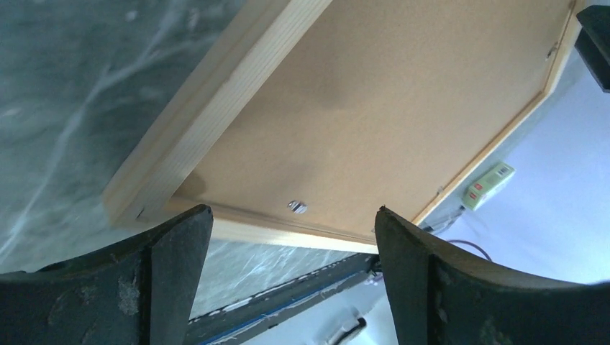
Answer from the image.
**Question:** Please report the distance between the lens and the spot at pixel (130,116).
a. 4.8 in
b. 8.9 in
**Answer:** a. 4.8 in

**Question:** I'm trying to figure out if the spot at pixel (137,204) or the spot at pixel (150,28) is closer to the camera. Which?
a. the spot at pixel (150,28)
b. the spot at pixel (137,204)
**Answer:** a. the spot at pixel (150,28)

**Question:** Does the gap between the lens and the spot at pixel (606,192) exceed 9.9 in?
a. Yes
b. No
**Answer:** a. Yes

